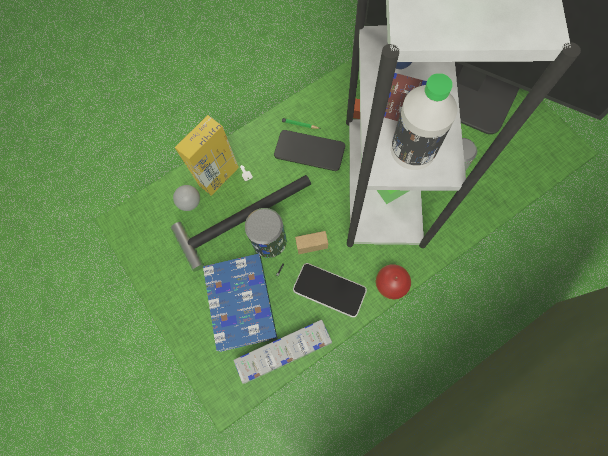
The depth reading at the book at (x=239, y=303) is 89 centimetres.
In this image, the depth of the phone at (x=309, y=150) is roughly 102 centimetres.
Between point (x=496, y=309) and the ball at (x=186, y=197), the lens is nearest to the ball at (x=186, y=197).
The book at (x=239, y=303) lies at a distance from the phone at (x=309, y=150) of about 38 centimetres.
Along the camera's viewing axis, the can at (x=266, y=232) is 85 centimetres out.
